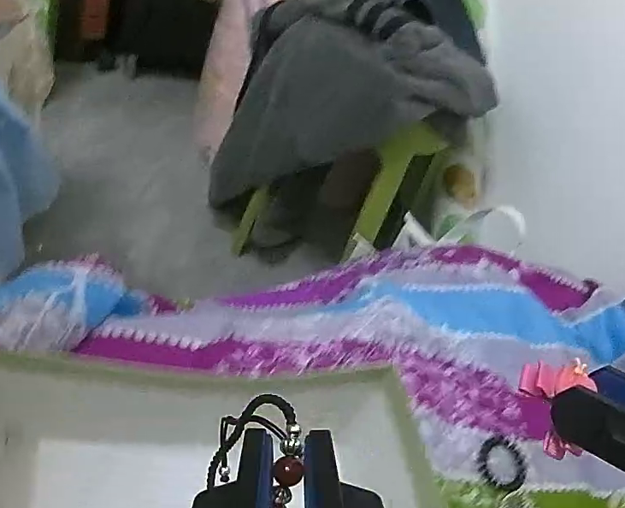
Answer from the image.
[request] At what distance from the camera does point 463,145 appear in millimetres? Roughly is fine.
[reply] 972 millimeters
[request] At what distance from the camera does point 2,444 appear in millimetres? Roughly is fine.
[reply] 277 millimeters
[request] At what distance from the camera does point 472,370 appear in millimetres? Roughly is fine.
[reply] 455 millimeters
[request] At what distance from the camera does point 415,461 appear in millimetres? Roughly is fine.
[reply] 264 millimeters
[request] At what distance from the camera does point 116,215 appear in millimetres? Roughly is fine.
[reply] 1082 millimeters
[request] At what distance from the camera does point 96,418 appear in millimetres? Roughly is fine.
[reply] 284 millimeters
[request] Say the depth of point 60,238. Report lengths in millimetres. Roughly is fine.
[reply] 987 millimeters
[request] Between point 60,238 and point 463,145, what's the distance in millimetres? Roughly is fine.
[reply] 819 millimeters
